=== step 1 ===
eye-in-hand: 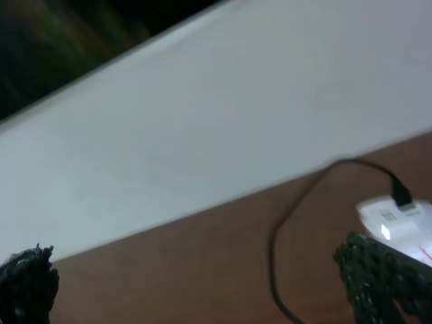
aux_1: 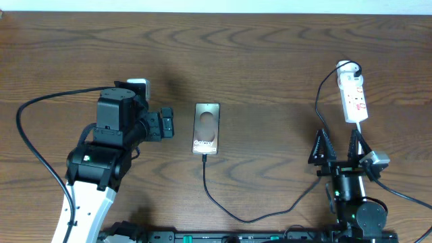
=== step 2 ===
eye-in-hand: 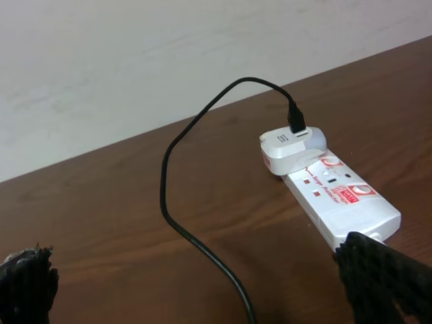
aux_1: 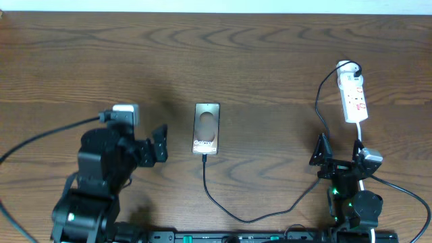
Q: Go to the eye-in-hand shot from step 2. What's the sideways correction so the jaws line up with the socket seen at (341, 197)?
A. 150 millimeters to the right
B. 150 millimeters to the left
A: A.
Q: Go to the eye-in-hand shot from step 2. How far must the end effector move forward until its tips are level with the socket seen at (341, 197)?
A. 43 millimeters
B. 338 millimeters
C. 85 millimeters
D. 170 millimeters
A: D.
